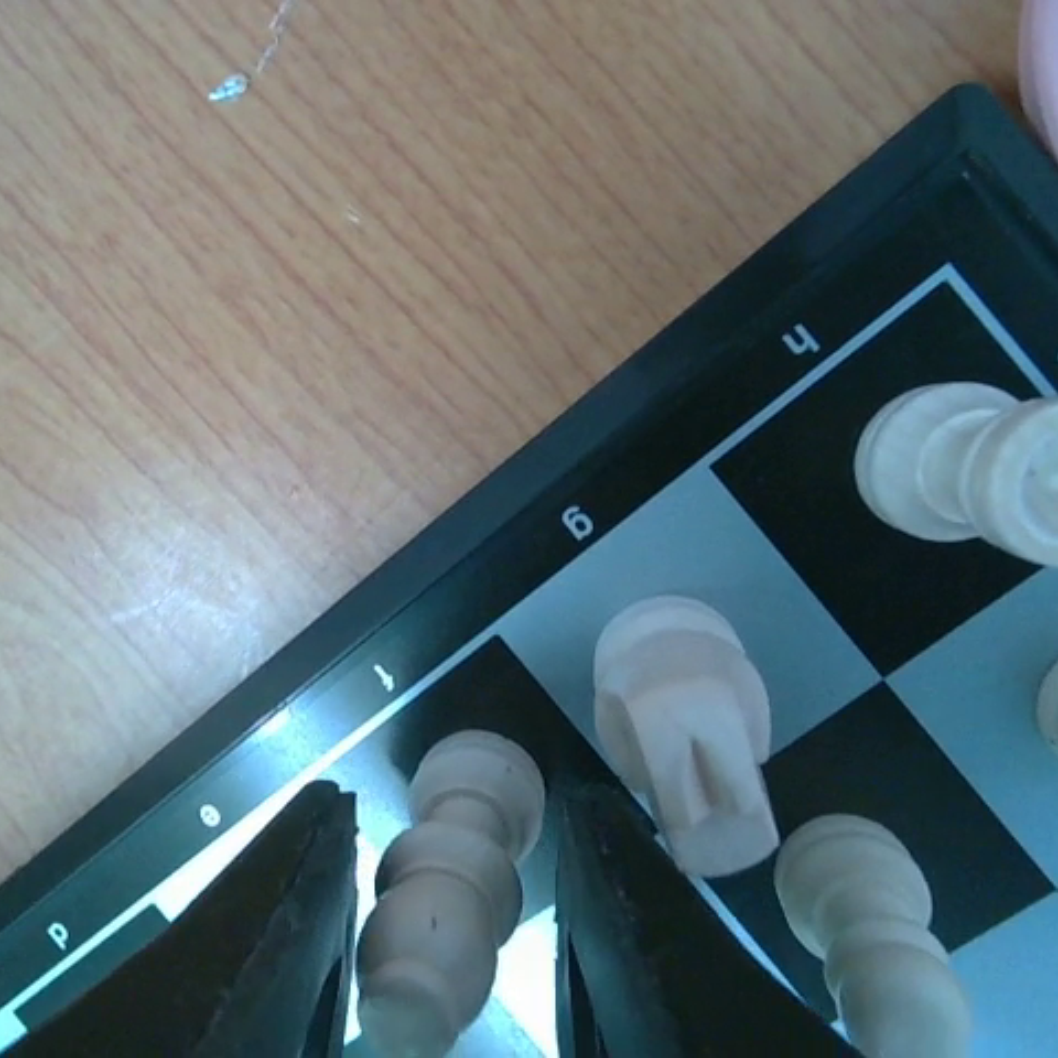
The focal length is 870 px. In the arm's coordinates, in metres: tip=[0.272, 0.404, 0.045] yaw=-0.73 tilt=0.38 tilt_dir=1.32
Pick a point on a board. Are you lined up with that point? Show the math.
Board: pixel (951, 263)
Going straight down, the gripper lands at: (464, 833)
Error right in the image ~ 0.050 m
Error up in the image ~ 0.062 m
Image right, in the arm's axes = (cos(yaw), sin(yaw)) = (cos(-0.73), sin(-0.73)) = (0.745, -0.667)
Image up, in the arm's axes = (-sin(yaw), cos(yaw)) = (0.667, 0.745)
Move = error right * image right + error up * image up = 0.050 * (0.745, -0.667) + 0.062 * (0.667, 0.745) = (0.079, 0.013) m
Target = tip + move = (0.272, 0.404) + (0.079, 0.013) = (0.351, 0.417) m
Distance to move = sqrt(0.079**2 + 0.013**2) = 0.080 m
Lined up (within 0.02 m)? 0.080 >= 0.02, so no
